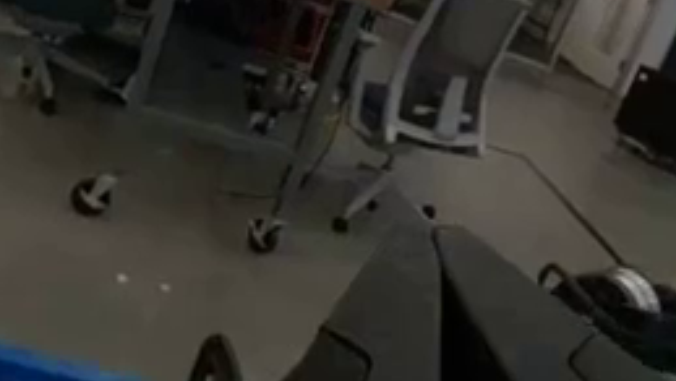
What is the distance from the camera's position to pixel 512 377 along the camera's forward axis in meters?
0.070

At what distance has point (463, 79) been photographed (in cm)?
343.5

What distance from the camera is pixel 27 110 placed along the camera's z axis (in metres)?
3.400

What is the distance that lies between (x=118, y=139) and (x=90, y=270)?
3.474ft

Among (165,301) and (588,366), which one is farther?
(165,301)

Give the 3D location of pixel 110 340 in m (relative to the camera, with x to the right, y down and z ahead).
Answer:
(-0.585, 0.382, 2.233)

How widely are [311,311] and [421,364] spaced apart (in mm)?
2698

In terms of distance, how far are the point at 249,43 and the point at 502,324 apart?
12.462 ft

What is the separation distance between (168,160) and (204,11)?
752mm

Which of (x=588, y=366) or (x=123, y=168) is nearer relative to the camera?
(x=588, y=366)

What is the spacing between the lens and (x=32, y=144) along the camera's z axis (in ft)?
10.299

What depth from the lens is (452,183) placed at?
14.215 ft

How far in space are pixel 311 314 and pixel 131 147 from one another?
117.8 cm

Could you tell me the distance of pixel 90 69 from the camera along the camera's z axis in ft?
12.203

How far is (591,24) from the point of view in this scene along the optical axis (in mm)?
6085

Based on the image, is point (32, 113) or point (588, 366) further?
point (32, 113)

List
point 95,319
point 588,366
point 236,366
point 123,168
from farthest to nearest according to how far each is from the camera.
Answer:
point 123,168
point 95,319
point 236,366
point 588,366

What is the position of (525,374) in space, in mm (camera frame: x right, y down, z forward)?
(15, 15, 69)

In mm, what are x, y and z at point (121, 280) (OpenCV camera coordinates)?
(-631, 258, 2509)

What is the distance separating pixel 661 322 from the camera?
51.6 centimetres

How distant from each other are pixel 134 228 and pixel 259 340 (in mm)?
643

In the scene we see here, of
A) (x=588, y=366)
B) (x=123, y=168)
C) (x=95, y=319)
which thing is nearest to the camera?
(x=588, y=366)

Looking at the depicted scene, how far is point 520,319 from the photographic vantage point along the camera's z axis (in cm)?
7.7
